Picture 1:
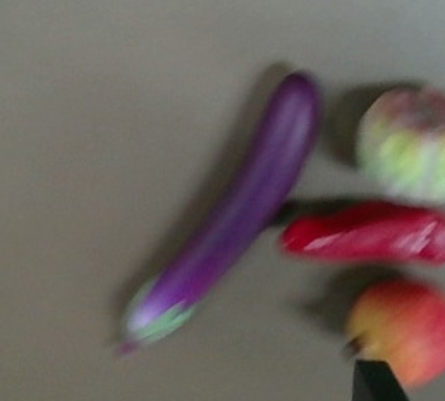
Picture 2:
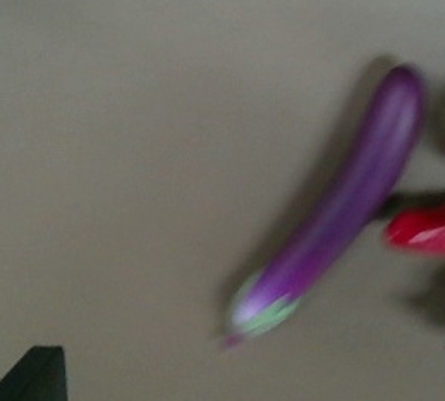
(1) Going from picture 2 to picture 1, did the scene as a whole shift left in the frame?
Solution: yes
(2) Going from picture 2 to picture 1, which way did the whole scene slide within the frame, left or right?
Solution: left
